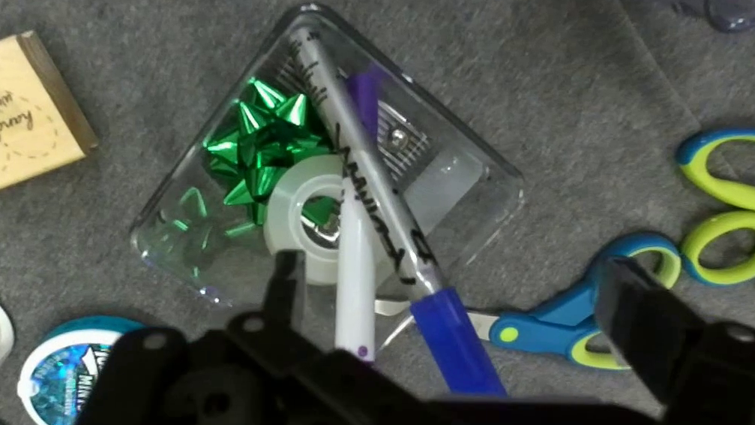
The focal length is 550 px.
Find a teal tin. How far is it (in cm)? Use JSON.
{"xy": [64, 381], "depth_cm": 27.5}
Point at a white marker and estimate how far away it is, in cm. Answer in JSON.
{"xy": [355, 280], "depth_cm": 20.3}
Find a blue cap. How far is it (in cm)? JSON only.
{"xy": [453, 339], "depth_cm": 18.3}
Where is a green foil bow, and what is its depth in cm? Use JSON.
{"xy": [270, 141], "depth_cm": 22.7}
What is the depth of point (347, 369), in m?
0.09
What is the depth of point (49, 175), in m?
0.25
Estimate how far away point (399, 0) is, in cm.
23.3
